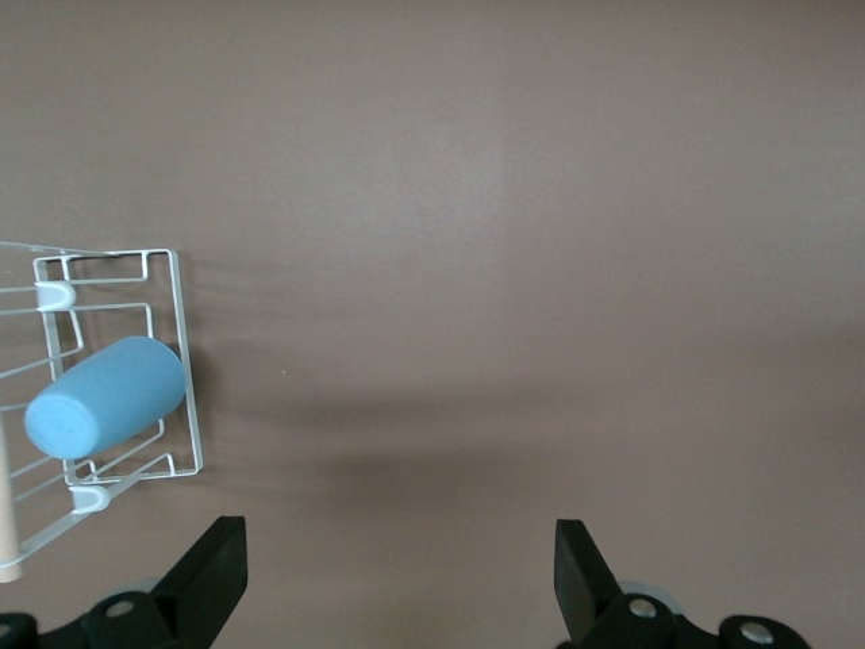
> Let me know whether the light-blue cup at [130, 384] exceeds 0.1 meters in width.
No
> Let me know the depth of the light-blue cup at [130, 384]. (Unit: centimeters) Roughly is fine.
41 centimeters
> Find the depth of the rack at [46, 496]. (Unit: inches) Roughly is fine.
21 inches
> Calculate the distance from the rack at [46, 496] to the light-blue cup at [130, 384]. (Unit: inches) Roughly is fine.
9 inches
